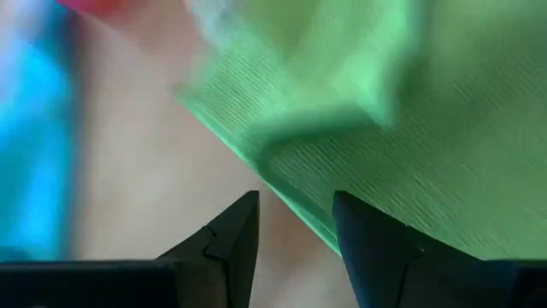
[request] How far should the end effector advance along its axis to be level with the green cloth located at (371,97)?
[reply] 32 mm
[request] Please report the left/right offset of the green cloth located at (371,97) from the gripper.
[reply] 34 mm right
